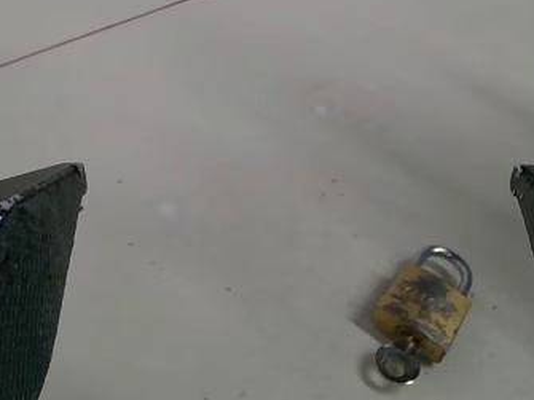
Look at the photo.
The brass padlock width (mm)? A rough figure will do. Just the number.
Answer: 23
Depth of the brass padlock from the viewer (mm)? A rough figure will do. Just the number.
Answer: 184
